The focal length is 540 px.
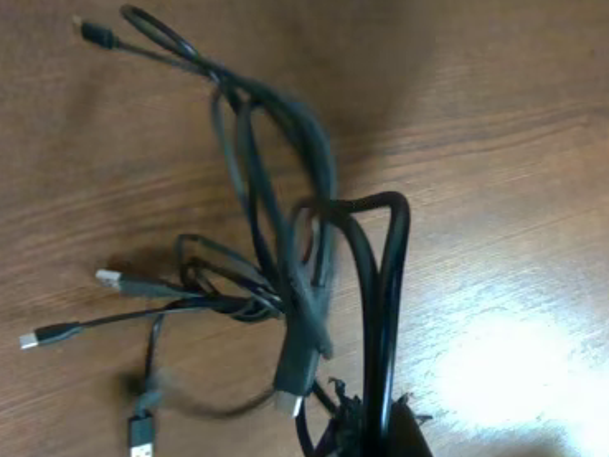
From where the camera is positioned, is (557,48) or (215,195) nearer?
(215,195)

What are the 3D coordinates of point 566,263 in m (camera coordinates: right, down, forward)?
(0.227, 0.030, 0.436)

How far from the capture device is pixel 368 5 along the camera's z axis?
1.271 feet

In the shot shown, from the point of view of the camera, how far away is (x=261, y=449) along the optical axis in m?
0.354

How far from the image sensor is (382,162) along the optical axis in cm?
38.6

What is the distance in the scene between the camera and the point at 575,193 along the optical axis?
0.442 metres

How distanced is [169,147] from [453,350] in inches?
9.79

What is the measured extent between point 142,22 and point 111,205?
11.1cm

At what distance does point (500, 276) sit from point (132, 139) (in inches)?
11.20

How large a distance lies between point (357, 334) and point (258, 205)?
11.3cm

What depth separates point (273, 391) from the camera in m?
0.355

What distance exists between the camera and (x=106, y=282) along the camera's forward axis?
331mm

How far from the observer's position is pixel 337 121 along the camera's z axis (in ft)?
1.236

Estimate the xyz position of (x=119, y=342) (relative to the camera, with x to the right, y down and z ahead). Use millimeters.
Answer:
(-107, 67, 332)

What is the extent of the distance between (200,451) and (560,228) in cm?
32.9

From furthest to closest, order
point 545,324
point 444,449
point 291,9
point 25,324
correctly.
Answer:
point 545,324 → point 444,449 → point 291,9 → point 25,324

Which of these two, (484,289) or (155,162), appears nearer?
(155,162)

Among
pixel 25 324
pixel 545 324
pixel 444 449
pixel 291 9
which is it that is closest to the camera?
pixel 25 324

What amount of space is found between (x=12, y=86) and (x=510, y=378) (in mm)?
394

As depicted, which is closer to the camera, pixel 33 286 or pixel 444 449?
pixel 33 286

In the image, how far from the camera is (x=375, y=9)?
0.388 metres

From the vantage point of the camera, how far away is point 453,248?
0.402 meters

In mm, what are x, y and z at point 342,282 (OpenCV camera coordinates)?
(27, 38, 375)
